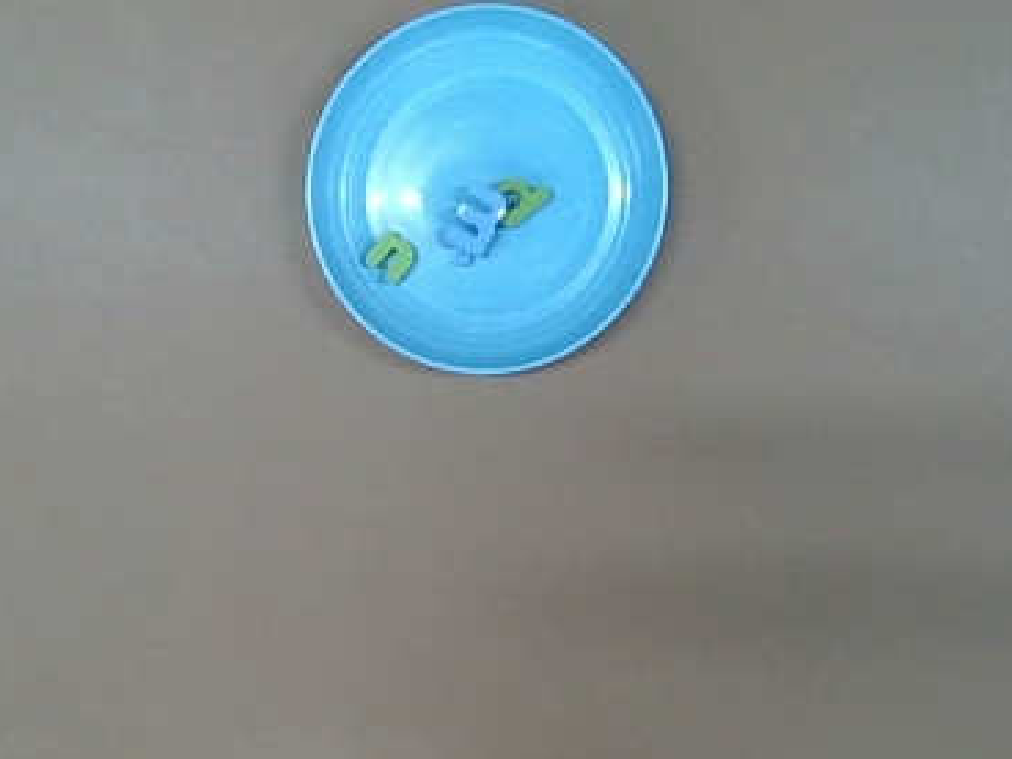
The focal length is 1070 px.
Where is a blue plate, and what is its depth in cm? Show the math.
Location: (485, 171)
Edges: (488, 4), (488, 372)
Size in the image = 372 − 4 = 368 px
Actual size ≈ 20.0 cm
Distance = focal length × actual size ÷ size in the image = 1070 × 20.0 ÷ 368 = 58.2 cm
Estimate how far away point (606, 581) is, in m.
0.648
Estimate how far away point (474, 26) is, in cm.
57.9
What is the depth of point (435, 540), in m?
0.648
